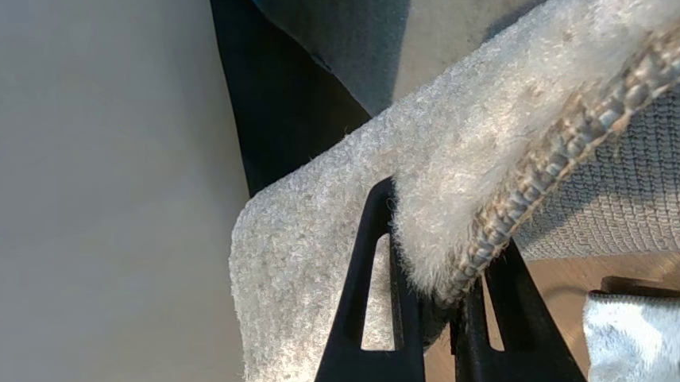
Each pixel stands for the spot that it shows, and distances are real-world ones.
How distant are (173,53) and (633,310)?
27.4 centimetres

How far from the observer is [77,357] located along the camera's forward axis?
1.227ft

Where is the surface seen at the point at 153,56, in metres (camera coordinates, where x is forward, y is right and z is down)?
(0.250, -0.086, -0.063)

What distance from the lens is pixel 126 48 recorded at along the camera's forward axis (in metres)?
0.239

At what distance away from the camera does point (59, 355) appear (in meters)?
0.360

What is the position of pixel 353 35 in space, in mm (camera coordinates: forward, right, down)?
(433, 12, -130)

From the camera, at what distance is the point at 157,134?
28.4cm

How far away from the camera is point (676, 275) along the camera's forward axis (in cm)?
24.5

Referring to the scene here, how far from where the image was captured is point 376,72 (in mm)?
430

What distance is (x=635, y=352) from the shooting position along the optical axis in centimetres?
27.2

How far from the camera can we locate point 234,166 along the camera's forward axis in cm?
34.8

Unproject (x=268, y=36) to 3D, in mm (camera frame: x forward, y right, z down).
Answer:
(590, -79, -173)

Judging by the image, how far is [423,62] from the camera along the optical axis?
1.206 ft

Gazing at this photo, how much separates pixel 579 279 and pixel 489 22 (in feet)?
0.552

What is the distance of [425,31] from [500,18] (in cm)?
7.2
